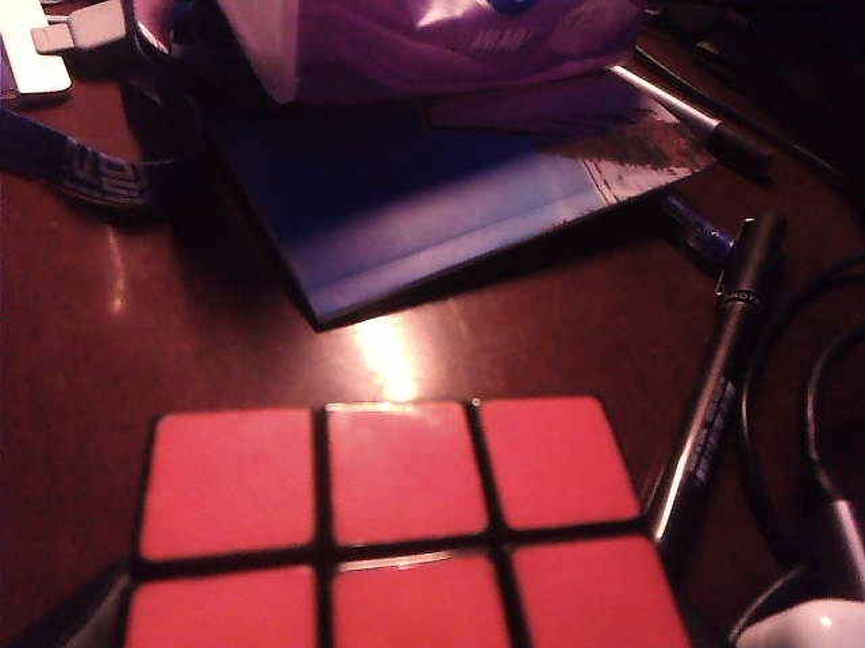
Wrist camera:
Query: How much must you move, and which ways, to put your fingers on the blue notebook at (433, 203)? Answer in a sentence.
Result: Move 0.4 cm right, 1.5 cm up and 11.6 cm forward.
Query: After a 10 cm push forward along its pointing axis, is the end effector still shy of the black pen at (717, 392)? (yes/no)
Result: No
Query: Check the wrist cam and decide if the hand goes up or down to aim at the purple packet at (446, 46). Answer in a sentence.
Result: Shift up, then it points at the purple packet at (446, 46).
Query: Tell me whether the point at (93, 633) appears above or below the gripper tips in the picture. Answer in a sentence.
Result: The point at (93, 633) appears below the gripper tips in the picture.
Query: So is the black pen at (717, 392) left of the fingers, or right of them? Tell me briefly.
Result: Should be right.
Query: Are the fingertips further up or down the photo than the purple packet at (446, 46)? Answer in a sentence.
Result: In the photo, the fingertips appear further down.
